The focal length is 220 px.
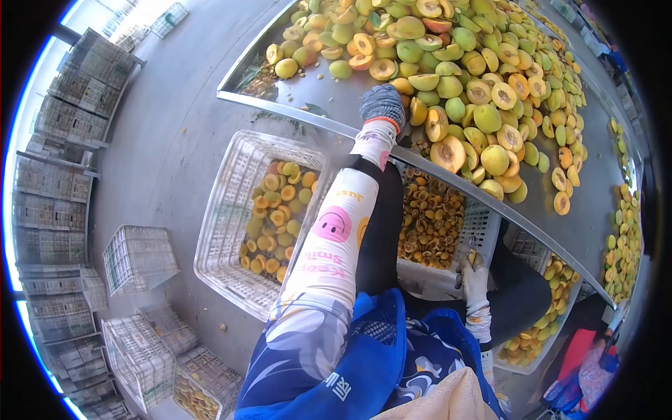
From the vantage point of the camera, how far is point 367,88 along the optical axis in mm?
457

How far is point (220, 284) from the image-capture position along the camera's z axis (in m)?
0.628

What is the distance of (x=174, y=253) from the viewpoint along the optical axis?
0.991 m

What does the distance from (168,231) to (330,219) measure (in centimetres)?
122.4

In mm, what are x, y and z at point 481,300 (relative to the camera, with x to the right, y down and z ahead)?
(296, 182, 318)

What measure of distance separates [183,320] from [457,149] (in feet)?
4.860

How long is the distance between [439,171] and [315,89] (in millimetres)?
342

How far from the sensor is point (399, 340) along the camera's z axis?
22.3 centimetres

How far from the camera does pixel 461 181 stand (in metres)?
0.338

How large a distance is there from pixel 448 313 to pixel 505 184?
0.923 ft

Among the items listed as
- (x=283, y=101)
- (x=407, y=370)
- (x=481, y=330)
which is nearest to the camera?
(x=407, y=370)

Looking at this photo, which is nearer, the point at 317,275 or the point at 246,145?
the point at 317,275

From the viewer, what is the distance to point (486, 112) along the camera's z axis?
0.985ft

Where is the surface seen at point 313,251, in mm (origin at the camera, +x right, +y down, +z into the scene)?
(-19, 48, 232)

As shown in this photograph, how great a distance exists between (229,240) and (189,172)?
22.39 inches

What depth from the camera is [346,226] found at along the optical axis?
0.252 m

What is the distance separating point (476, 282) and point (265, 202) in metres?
0.754

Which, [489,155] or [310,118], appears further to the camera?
[310,118]

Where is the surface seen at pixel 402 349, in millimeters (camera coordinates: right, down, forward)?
(87, 172, 209)

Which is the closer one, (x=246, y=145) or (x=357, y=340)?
(x=357, y=340)

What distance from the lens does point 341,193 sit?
269mm

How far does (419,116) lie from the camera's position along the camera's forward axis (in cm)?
36.7

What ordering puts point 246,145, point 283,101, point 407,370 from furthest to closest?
point 246,145 > point 283,101 > point 407,370
